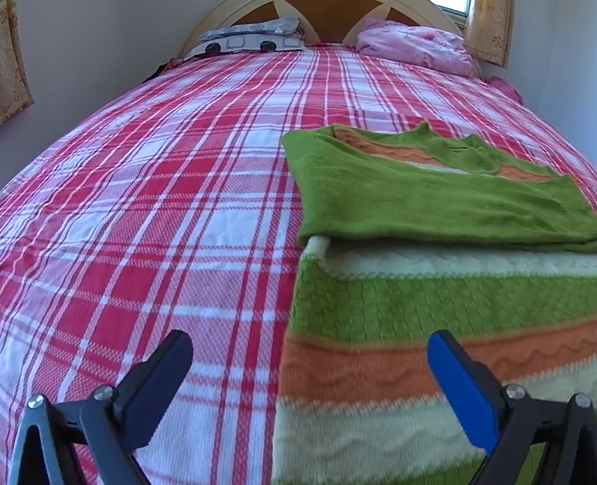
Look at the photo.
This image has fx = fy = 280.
Straight-line distance, the patterned pillow at [251, 37] to point [203, 195]: 50.5 inches.
The camera is separated from the patterned pillow at [251, 37] by 43.1 inches.
Seen from the camera, point [144, 130] lies at a depth of 15.5 inches.
Of point [365, 316] and point [422, 266], the one sitting further away is point [422, 266].
Point [355, 145] lies at roughly 11.7 inches from the camera.
Point [267, 129] is at a depth of 13.7 inches.
Checking point [203, 195] against point [109, 272], the farther from the camera turns out to be point [203, 195].
Taking depth into account, point [365, 316] and point [267, 129] are 11.1 inches apart.
